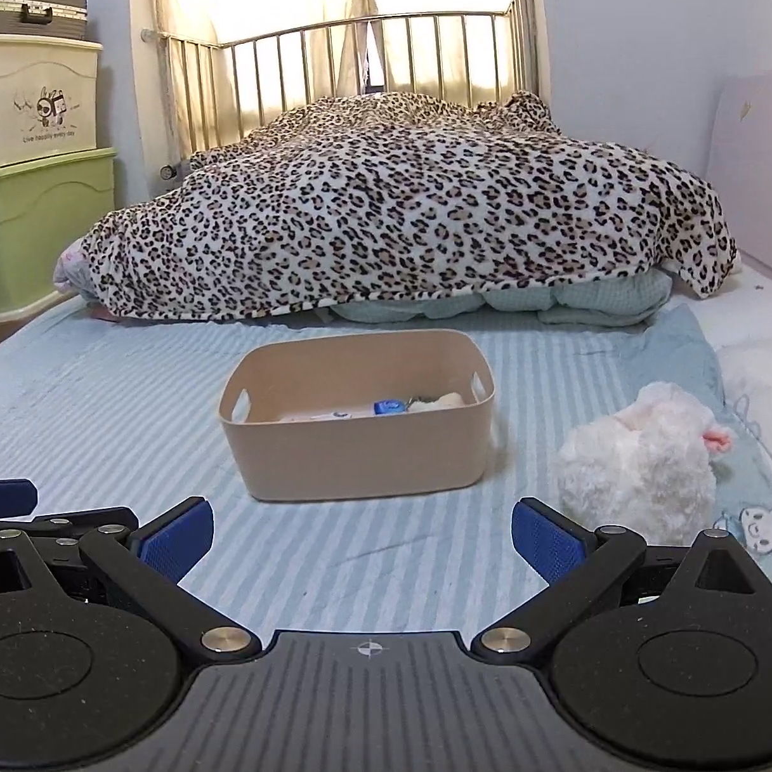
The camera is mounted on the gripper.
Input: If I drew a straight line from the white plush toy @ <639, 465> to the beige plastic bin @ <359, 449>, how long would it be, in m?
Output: 0.272 m
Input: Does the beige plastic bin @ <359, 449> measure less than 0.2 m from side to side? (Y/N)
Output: N
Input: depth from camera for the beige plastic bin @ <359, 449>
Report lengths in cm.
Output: 47.7 cm
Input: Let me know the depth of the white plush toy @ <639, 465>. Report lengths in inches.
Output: 14.8 in
